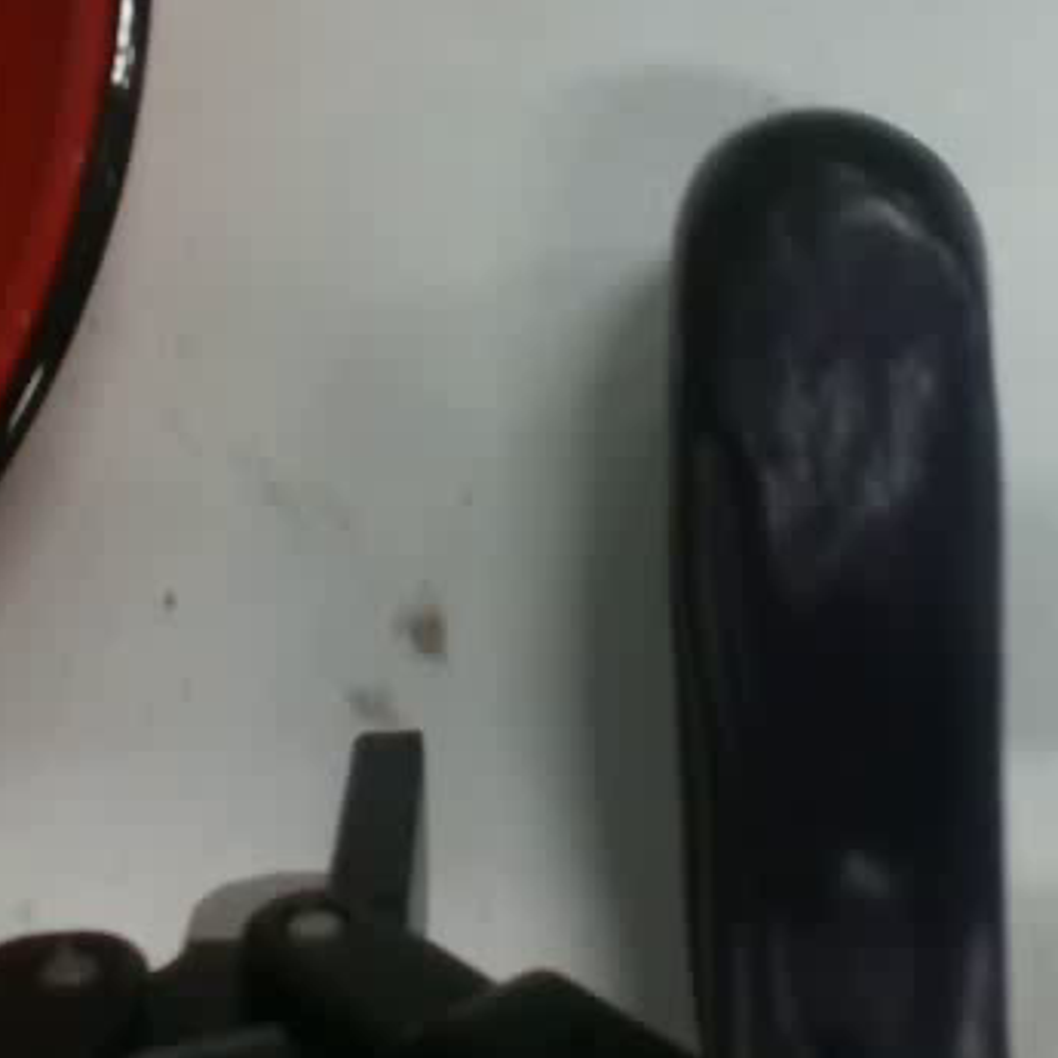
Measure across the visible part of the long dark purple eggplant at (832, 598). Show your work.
Actual size ≈ 3.5 cm
Edges: (676, 600), (998, 597)
Apparent size = √((998 - 676)² + (600 - 597)²) = 322 px
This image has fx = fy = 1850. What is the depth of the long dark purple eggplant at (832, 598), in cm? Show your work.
Distance from the camera = focal length · actual size / apparent size = 1850 · 3.5 / 322 = 20.1 cm
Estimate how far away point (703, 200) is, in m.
0.21
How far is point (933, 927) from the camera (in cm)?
19.9
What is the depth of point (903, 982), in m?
0.20
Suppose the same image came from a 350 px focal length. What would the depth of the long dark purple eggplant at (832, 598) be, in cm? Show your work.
Distance from the camera = focal length · actual size / apparent size = 350 · 3.5 / 322 = 3.8 cm
